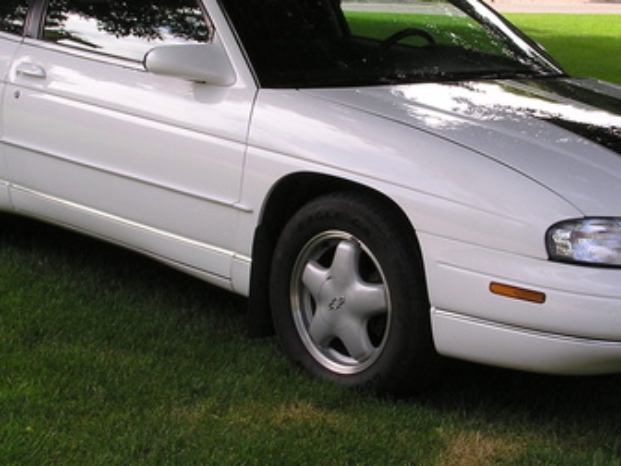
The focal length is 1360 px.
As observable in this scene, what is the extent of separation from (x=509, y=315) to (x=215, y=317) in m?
1.66

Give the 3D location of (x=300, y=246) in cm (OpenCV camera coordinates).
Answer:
(-3, 5, 466)

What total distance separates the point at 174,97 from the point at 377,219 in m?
1.10

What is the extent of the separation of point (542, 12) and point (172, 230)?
1998 centimetres

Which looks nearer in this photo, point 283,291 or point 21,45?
point 283,291

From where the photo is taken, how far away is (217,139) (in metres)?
4.90

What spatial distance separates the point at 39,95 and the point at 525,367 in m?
2.49

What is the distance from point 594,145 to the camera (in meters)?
4.50

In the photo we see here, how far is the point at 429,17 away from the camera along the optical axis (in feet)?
18.6

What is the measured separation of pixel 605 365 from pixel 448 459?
0.55 meters

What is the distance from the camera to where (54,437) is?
415 centimetres

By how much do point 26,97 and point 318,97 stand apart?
4.89ft

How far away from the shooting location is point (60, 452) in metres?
4.05

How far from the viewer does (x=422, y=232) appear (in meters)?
4.29

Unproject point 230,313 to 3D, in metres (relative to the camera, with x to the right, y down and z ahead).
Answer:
(-0.32, 0.32, 5.51)

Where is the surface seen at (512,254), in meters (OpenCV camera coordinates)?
(0.61, 0.06, 4.09)

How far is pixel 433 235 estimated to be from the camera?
168 inches

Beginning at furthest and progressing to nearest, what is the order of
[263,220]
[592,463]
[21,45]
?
[21,45] → [263,220] → [592,463]

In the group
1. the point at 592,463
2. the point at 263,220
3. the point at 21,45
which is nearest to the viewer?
the point at 592,463

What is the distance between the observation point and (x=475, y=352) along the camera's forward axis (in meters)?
4.22

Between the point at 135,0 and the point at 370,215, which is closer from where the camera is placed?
the point at 370,215

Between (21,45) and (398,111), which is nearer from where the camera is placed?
(398,111)

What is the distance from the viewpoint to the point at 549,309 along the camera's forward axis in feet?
13.2
